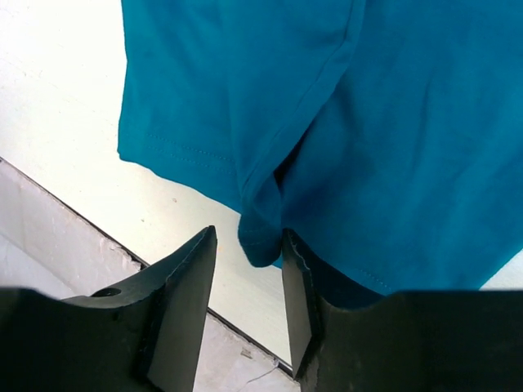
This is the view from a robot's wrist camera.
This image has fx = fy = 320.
- Is the teal cloth at (x=356, y=124) left or right of the robot hand?
- Right, judging by the image.
- how far in front of the tool tip is the teal cloth at (x=356, y=124), along the approach
- The teal cloth at (x=356, y=124): 0.027 m.
